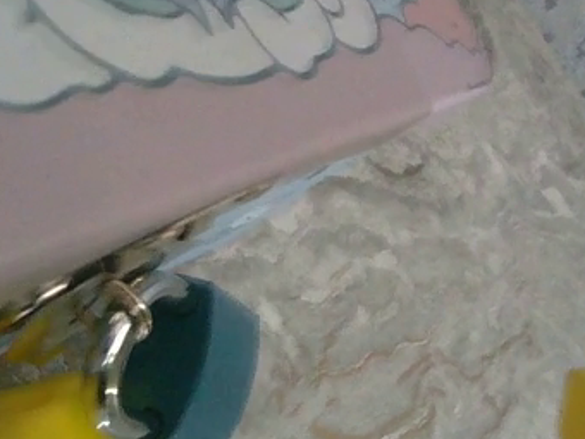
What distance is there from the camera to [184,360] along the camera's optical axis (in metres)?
0.09

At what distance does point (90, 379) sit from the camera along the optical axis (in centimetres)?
8.6

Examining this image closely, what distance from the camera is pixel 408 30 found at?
3.68 inches

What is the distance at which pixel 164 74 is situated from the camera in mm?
58

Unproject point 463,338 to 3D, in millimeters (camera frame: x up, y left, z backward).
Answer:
(-39, -57, -227)

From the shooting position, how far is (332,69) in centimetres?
7.6

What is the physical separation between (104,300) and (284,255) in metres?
0.10

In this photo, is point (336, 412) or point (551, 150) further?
point (551, 150)

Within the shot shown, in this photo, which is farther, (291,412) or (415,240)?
(415,240)

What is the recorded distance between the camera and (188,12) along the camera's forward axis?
6.3cm

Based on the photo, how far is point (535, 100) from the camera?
440mm

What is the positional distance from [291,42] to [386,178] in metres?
0.17

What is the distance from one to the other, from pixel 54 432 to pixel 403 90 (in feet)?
0.19

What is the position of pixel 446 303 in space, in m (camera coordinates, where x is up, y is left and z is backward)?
(-0.028, -0.052, -0.229)

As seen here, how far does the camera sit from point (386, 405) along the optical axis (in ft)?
0.60

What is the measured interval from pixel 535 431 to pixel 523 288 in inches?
2.62

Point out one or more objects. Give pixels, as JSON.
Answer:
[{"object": "box", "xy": [30, 171]}]

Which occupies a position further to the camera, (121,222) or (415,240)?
(415,240)
